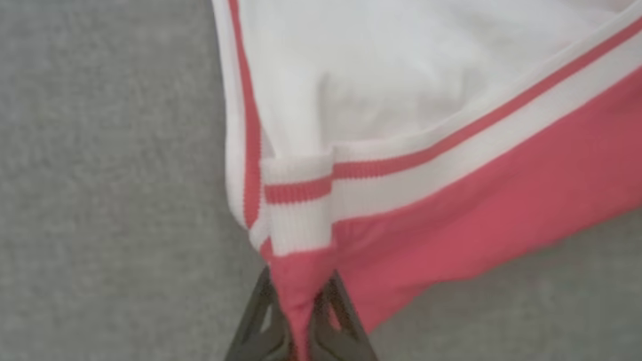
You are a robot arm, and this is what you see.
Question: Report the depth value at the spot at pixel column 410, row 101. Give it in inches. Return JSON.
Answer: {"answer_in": 4.9}

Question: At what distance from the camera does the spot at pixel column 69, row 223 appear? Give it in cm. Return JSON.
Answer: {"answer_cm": 11.1}

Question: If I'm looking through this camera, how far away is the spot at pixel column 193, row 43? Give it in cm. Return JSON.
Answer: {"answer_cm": 12.7}

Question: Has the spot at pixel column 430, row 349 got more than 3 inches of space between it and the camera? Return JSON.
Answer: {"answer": true}

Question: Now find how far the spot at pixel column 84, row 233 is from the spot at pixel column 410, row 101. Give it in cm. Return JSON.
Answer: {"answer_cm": 9.5}

